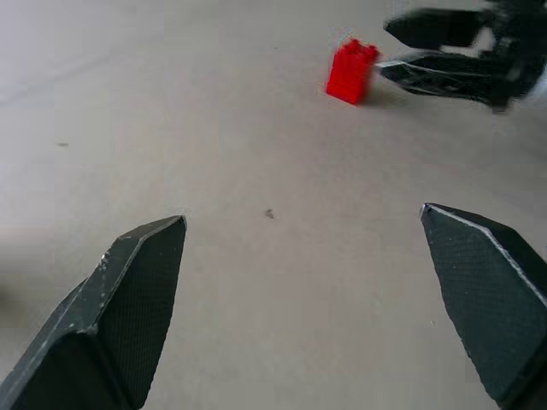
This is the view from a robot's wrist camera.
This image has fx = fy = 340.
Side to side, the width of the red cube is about 0.034 meters.
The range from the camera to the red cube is 0.271 meters.
